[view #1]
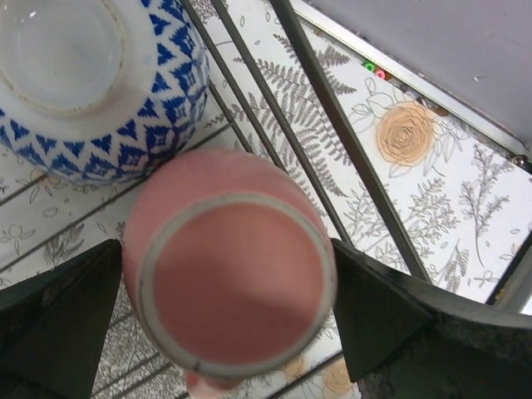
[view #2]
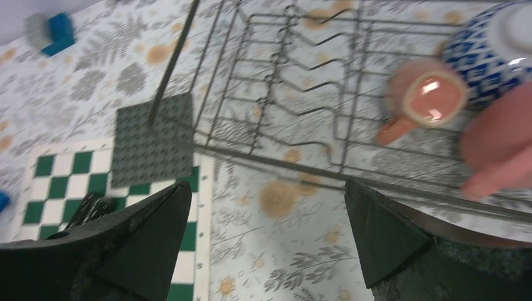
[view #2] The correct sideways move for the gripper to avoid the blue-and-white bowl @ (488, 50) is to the left.
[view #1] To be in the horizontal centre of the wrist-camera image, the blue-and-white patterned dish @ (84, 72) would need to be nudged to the right.
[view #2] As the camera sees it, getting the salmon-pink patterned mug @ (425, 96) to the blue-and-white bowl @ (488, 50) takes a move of 0.081 meters to the right, 0.053 meters up and 0.034 meters forward.
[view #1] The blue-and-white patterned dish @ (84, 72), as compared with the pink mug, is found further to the left in the image.
